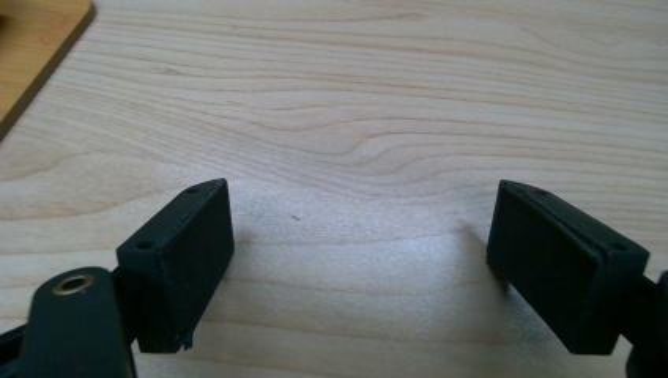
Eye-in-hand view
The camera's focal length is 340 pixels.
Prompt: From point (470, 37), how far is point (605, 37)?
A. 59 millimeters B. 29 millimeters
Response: A

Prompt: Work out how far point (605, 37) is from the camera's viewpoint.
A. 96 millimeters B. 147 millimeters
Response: B

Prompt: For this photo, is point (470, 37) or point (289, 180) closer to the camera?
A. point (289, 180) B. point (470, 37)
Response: A

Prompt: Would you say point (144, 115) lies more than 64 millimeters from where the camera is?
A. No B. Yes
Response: B

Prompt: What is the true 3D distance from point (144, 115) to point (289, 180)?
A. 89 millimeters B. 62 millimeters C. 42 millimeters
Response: B

